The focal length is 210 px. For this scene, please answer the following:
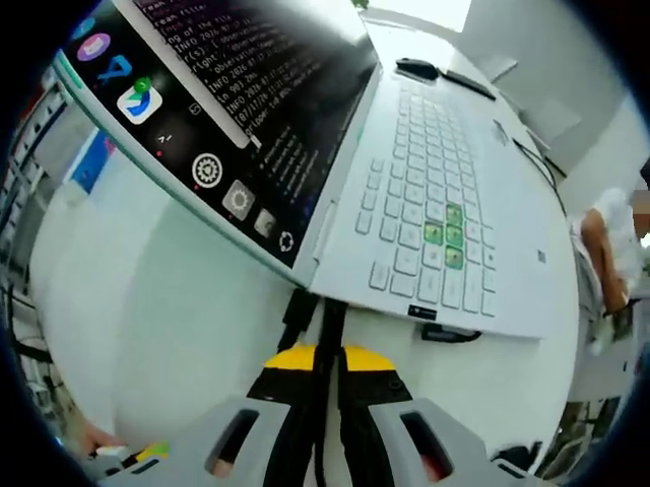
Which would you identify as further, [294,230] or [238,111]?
[294,230]

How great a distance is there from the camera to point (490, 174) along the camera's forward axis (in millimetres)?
176

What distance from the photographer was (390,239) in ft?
0.440

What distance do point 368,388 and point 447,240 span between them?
4.44 inches

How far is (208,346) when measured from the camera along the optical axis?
119 millimetres

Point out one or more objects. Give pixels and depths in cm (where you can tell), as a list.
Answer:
- laptop (406, 203): 14.7 cm
- black network cable (327, 335)

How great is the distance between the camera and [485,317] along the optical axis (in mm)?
118

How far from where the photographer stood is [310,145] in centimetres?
10.8

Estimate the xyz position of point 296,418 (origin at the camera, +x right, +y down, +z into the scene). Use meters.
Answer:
(-0.011, 0.057, 0.053)

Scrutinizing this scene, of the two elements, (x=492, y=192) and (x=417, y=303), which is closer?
(x=417, y=303)

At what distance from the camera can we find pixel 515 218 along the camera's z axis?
157 millimetres

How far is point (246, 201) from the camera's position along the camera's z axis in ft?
0.249

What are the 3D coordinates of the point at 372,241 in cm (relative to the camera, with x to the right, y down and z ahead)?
(2.6, -0.2, 13.4)

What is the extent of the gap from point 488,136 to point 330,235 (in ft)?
0.900

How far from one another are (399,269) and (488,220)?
103 millimetres

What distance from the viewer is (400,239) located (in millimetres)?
135

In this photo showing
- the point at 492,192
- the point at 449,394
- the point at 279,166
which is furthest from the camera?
the point at 492,192

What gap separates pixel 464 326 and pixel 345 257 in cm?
9.3
